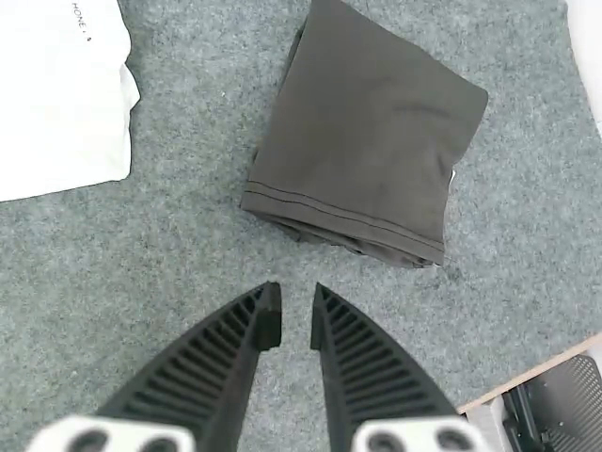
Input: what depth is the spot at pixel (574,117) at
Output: Estimated at 377 mm.
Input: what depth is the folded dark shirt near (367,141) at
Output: Estimated at 308 mm.
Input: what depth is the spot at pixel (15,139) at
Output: Estimated at 258 mm.
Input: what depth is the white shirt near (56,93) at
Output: Estimated at 265 mm.
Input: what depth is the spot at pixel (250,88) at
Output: Estimated at 300 mm.
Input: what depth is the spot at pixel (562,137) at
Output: Estimated at 373 mm.
